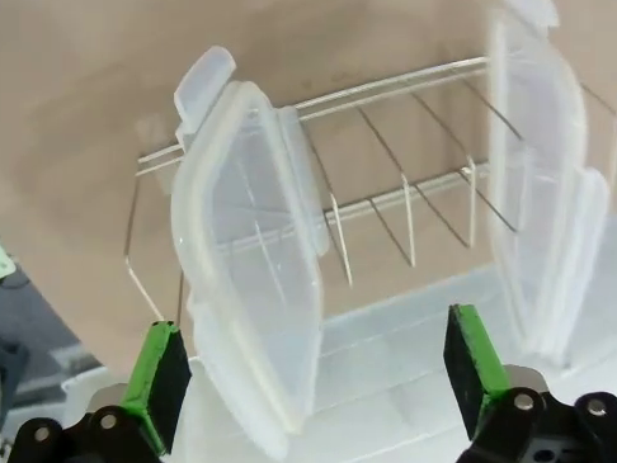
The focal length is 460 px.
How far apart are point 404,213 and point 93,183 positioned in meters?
0.242

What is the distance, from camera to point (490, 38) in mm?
282

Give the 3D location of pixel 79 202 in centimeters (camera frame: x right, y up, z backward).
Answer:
(-17.2, 2.1, -31.8)

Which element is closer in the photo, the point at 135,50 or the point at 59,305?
the point at 135,50

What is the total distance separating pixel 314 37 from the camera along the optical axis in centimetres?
27.8

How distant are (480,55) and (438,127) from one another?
0.063 m

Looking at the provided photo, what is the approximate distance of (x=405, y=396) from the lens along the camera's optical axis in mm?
1429

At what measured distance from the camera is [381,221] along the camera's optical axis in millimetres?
368

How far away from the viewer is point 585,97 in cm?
32.5

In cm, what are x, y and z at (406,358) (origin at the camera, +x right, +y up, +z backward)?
(33.9, -44.3, -153.9)

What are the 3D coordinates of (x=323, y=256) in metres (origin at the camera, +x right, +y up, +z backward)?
(0.012, -0.021, -0.381)

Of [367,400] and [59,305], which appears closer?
[59,305]

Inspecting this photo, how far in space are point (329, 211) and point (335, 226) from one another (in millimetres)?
15

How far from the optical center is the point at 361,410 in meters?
1.431

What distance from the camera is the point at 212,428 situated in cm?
149.3

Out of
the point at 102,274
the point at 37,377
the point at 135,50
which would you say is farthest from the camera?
the point at 37,377

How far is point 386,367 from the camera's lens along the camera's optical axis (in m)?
1.533

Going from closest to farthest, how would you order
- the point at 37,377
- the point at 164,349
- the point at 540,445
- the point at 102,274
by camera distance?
the point at 540,445
the point at 164,349
the point at 102,274
the point at 37,377

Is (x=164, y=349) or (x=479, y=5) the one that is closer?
(x=164, y=349)

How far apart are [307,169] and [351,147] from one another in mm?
35

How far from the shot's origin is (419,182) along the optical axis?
35.1cm

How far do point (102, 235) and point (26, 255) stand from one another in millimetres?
76

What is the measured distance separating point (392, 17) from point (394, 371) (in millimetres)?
1404
